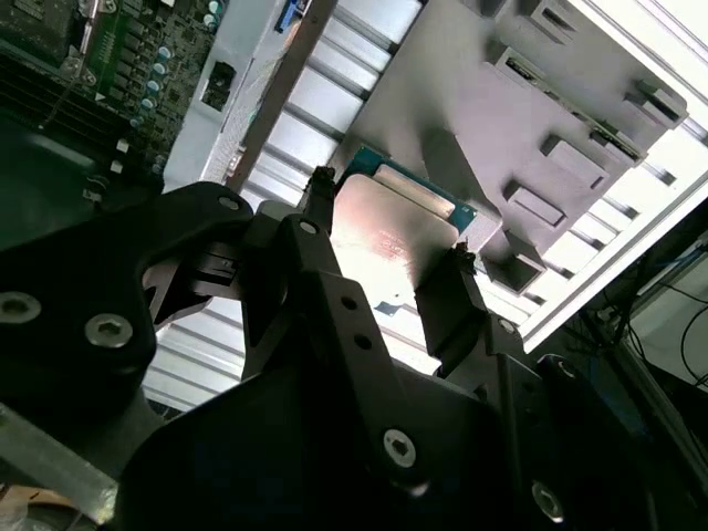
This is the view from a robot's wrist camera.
point <137, 212> to point <521, 408> straight line (inches): 3
d_depth(point <704, 293>, point <521, 408>) (inches): 48
measured depth of point <285, 329> (inches): 4
point <152, 332> distance to camera (inches): 3
point <653, 160> z-depth (inches): 15
point <137, 212>-point <685, 189> closer to camera: point <137, 212>
